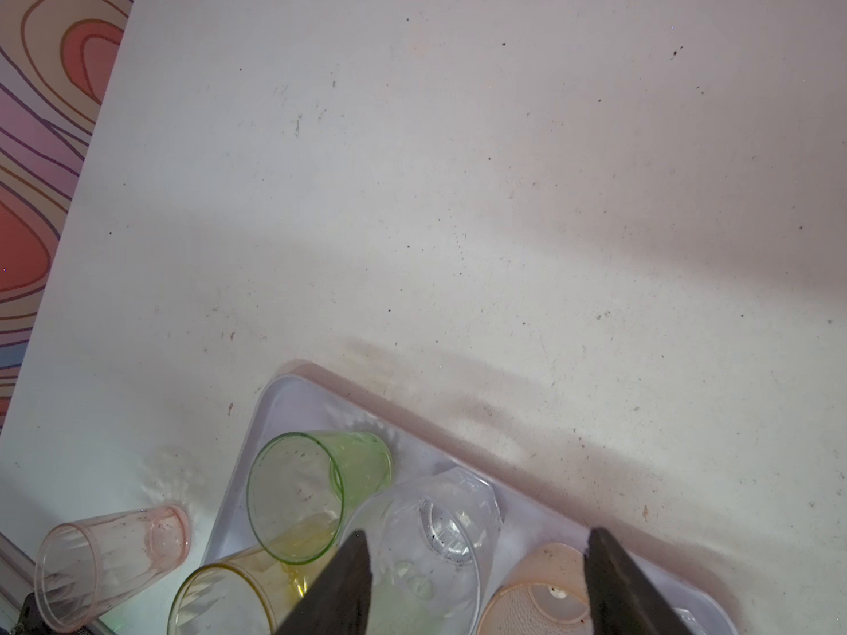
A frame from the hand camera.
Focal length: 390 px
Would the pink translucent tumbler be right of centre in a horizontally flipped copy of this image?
Yes
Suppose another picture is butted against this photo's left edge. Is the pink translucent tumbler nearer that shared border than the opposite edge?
Yes
